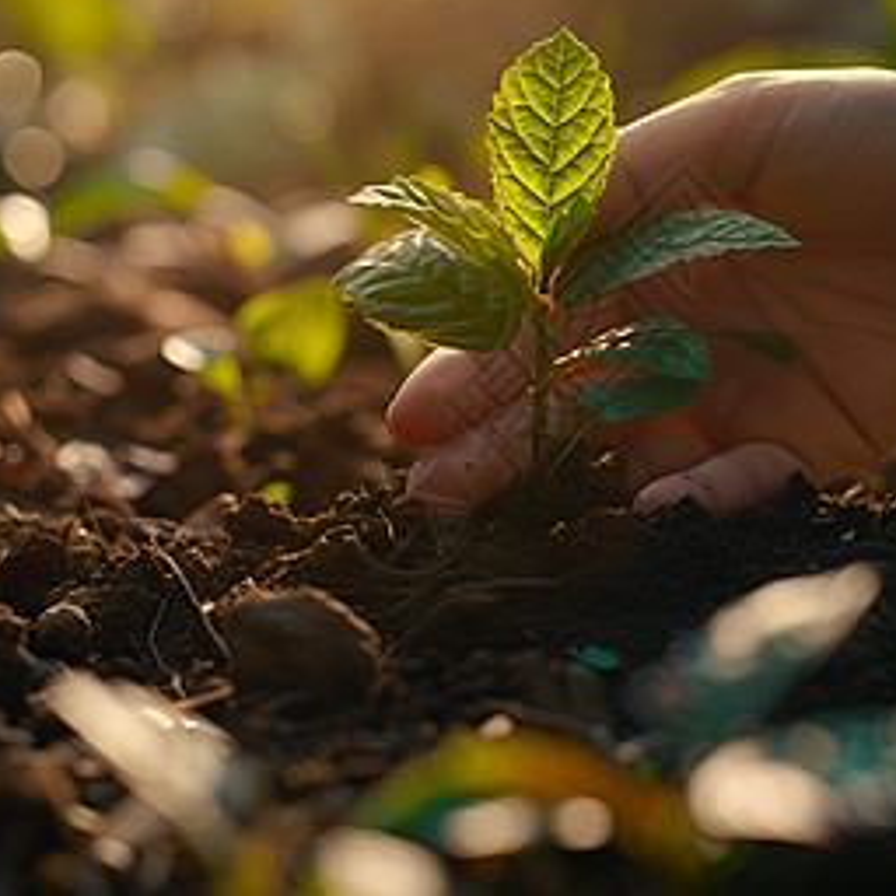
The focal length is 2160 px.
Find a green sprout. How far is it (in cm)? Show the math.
Pixel: (547, 253)
Opposite edges: (404, 176), (698, 386)
Size in the image = sqrt((698 - 404)^2 + (386 - 176)^2) = 361 px
Real size ≈ 8.6 cm
Distance from the camera = focal length * real size / size in the image = 2160 * 8.6 / 361 = 51.5 cm
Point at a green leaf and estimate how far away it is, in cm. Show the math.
Pixel: (537, 785)
Opposite edges: (390, 775), (687, 817)
Size in the image = sqrt((687 - 390)^2 + (817 - 775)^2) = 300 px
Real size ≈ 5.5 cm
Distance from the camera = focal length * real size / size in the image = 2160 * 5.5 / 300 = 39.6 cm
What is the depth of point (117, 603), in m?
0.51
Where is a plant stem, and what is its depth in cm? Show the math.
Pixel: (540, 386)
Opposite edges: (540, 306), (540, 467)
Size in the image = 467 - 306 = 161 px
Real size ≈ 3.9 cm
Distance from the camera = focal length * real size / size in the image = 2160 * 3.9 / 161 = 52.3 cm
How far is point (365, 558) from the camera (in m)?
0.51
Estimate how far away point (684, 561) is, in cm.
50.3
